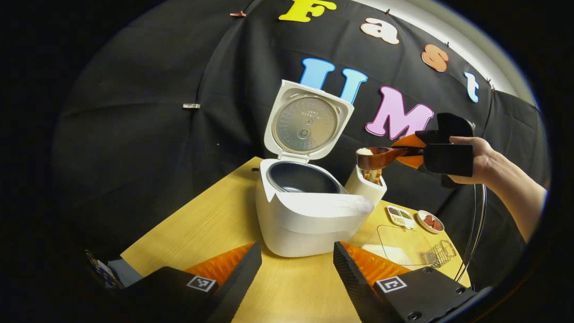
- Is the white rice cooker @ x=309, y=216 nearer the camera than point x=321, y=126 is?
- Yep.
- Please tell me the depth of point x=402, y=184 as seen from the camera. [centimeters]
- About 82 cm.
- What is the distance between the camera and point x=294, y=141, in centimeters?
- About 52 cm.
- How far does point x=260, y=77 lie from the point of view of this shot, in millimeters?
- About 738 mm.
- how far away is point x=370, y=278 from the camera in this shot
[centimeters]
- About 7 cm.
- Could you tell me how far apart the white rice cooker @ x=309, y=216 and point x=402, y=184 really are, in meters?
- About 0.86 m.
